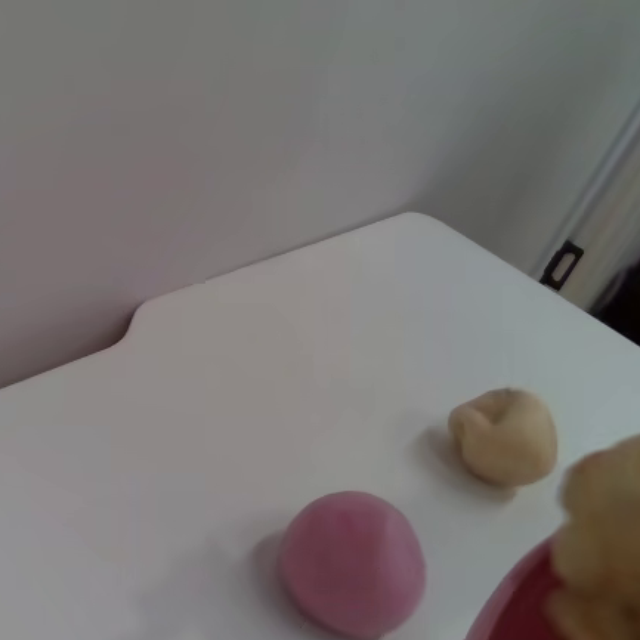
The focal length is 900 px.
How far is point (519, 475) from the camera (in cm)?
50.3
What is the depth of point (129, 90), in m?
0.426
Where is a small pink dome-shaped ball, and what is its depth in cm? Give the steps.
Position in the image: (351, 562)
Edge pixels: (292, 522), (417, 605)
Apparent span = √((417 - 292)² + (605 - 522)²) = 150 px
Real span ≈ 6.3 cm
Distance from the camera = focal length × real span / apparent span = 900 × 6.3 / 150 = 37.8 cm
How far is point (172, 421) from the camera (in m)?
0.473
